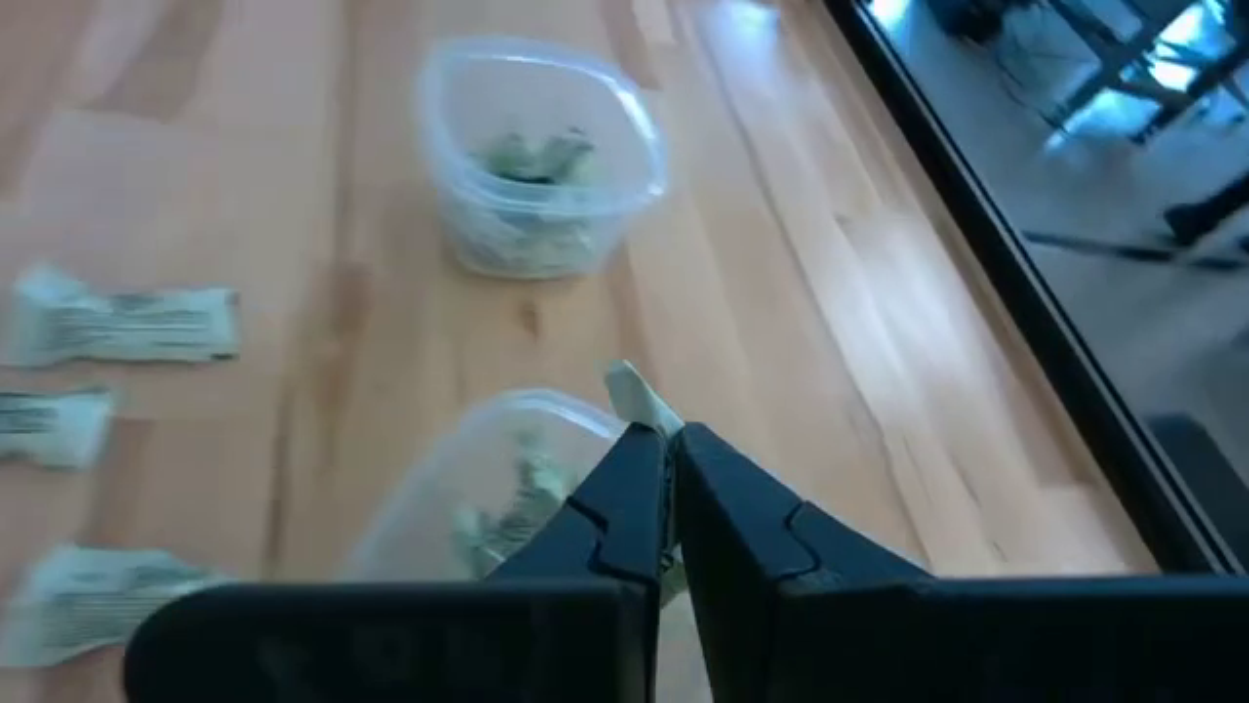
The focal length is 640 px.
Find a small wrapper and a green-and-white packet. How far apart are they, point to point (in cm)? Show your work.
Small wrapper: pixel (53, 426), depth: about 16.6 cm
Green-and-white packet: pixel (92, 592), depth: about 15.1 cm
Gap in the image plane: about 4.4 cm
Depth gap = 16.6 - 15.1 = 1.5 cm
Distance = sqrt(gap in the image plane^2 + depth gap^2) = sqrt(4.4^2 + 1.5^2) = 4.6 cm
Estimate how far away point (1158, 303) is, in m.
2.173
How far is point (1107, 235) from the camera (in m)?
2.334
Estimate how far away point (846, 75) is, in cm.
45.5
